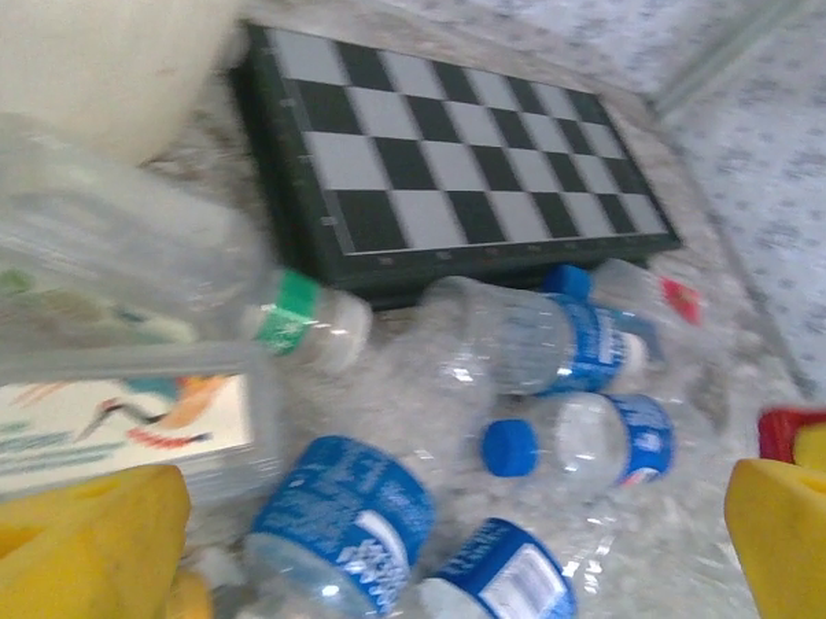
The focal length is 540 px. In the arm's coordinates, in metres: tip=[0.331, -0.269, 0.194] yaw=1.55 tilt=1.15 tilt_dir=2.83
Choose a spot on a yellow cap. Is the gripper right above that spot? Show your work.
Yellow cap: at (190, 592)
Spot straight below the gripper: (214, 588)
Gap right in the picture ≈ -0.015 m
Gap up in the picture ≈ -0.005 m
Picture right, in the arm's axes = (cos(yaw), sin(yaw)) = (cos(1.55), sin(1.55)) = (0.021, 1.000)
Picture up, in the arm's axes = (-sin(yaw), cos(yaw)) = (-1.000, 0.021)
Move = gap right * picture right + gap up * picture up = -0.015 * (0.021, 1.000) + (-0.005) * (-1.000, 0.021) = (0.005, -0.015) m
Goal = tip + move = (0.331, -0.269) + (0.005, -0.015) = (0.336, -0.284) m
Length of the move = sqrt(0.005^2 + (-0.015)^2) = 0.016 m
Lined up (within 0.02 m)? 0.016 < 0.02, so yes
